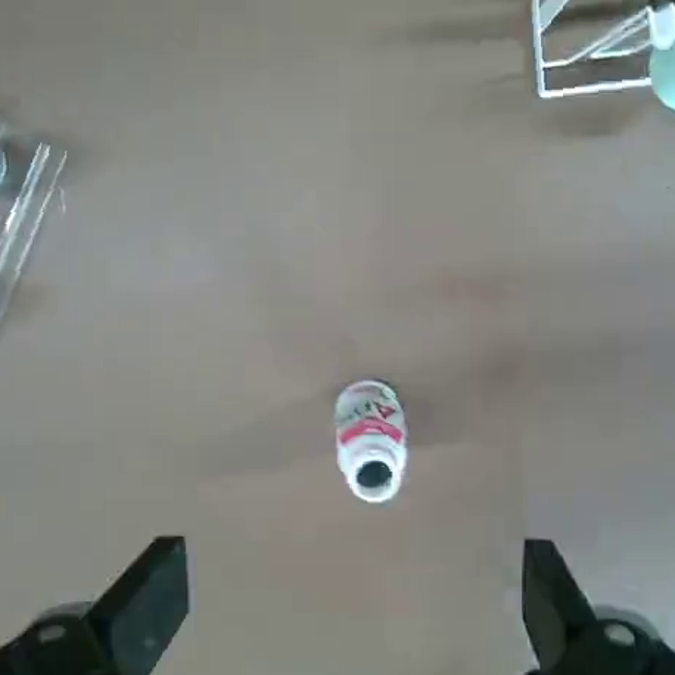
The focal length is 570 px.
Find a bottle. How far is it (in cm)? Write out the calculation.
Location: (370, 444)
Endpoints: (337, 444), (407, 439)
Size in the image = √((407 − 337)² + (444 − 439)²) = 70 px
Physical size ≈ 5.8 cm
Distance from the camera = focal length × physical size / size in the image = 570 × 5.8 / 70 = 47.2 cm
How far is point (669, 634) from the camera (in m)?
0.683
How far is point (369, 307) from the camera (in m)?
0.591
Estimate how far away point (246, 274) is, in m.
0.577
